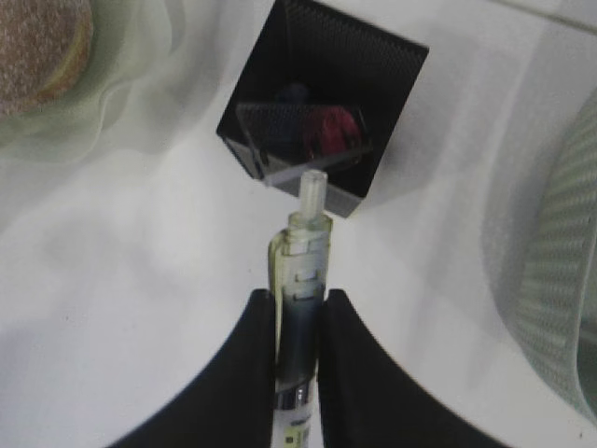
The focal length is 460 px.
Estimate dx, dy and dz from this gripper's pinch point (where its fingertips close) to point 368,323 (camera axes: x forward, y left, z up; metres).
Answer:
(0.172, -0.045, -0.049)

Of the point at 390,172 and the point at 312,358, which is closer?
the point at 312,358

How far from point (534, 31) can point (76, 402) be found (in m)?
0.385

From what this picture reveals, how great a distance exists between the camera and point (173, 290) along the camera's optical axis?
0.299 metres

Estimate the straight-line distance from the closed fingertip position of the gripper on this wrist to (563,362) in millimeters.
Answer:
151

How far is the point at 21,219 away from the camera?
0.309 m

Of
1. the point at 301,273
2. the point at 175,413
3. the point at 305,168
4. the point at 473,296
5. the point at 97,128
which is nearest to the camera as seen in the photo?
the point at 175,413

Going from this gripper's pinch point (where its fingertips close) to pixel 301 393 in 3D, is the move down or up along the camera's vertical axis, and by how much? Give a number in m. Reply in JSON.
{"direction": "down", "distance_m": 0.021}

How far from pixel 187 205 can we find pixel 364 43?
0.160 metres

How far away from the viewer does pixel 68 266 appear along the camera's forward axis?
11.97 inches

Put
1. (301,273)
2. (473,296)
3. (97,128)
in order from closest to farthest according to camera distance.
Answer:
1. (301,273)
2. (97,128)
3. (473,296)

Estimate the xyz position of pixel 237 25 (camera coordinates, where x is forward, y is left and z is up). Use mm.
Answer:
(319, 44, 125)

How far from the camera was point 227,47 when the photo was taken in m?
0.317

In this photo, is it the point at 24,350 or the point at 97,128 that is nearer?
the point at 97,128

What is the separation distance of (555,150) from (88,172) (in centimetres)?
31.0

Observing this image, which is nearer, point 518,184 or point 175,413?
point 175,413

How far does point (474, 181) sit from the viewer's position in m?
0.300

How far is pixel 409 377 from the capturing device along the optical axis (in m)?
0.079

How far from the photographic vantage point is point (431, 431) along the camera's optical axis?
62 mm

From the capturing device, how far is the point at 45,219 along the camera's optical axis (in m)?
0.309

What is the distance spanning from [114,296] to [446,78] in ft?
0.862

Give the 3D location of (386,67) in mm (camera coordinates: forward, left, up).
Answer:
(220, -41, 66)

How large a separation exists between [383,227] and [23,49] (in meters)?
0.237

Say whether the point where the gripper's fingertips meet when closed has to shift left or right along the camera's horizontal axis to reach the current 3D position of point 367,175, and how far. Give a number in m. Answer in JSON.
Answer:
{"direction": "right", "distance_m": 0.031}

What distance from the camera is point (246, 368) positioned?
0.265 feet

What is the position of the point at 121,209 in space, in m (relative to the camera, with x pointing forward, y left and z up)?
(0.307, 0.119, -0.002)

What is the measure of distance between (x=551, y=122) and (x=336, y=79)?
150 millimetres
